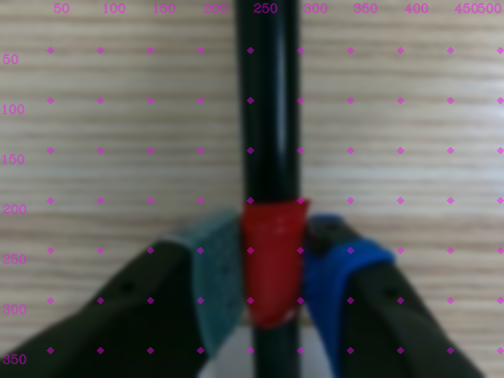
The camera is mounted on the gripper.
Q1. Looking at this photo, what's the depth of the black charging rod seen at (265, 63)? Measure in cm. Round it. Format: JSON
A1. {"value_cm": 9}

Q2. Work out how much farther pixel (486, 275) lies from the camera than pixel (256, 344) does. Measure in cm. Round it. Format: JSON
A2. {"value_cm": 2}

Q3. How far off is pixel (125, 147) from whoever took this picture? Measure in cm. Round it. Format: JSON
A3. {"value_cm": 13}

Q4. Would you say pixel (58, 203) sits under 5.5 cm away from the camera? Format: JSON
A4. {"value": false}

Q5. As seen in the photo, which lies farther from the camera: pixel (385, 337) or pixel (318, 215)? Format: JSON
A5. {"value": "pixel (318, 215)"}

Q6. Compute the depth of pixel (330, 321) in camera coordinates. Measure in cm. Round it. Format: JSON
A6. {"value_cm": 10}

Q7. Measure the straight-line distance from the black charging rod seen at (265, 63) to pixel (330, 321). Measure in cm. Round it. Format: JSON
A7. {"value_cm": 5}

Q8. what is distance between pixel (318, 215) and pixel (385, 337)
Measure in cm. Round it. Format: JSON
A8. {"value_cm": 6}

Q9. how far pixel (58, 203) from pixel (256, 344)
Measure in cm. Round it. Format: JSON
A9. {"value_cm": 6}

